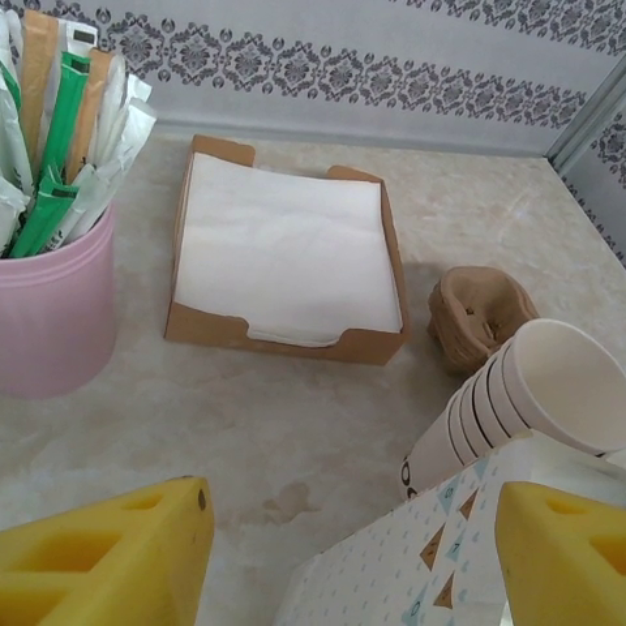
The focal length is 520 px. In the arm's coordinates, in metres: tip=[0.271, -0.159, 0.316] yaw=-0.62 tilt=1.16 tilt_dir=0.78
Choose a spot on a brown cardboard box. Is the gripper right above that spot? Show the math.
Brown cardboard box: at (187, 325)
Where the gripper would land: below the picture
Gap right in the picture ≈ -0.041 m
Gap up in the picture ≈ 0.219 m
Picture right, in the arm's axes = (cos(yaw), sin(yaw)) = (cos(-0.62), sin(-0.62)) = (0.814, -0.581)
Picture up, in the arm's axes = (-sin(yaw), cos(yaw)) = (0.581, 0.814)
Move = gap right * picture right + gap up * picture up = -0.041 * (0.814, -0.581) + 0.219 * (0.581, 0.814) = (0.094, 0.202) m
New position = tip + move = (0.271, -0.159) + (0.094, 0.202) = (0.365, 0.043) m
Length of the move = sqrt(0.094^2 + 0.202^2) = 0.223 m
Lined up (within 0.02 m)? 0.223 >= 0.02, so no
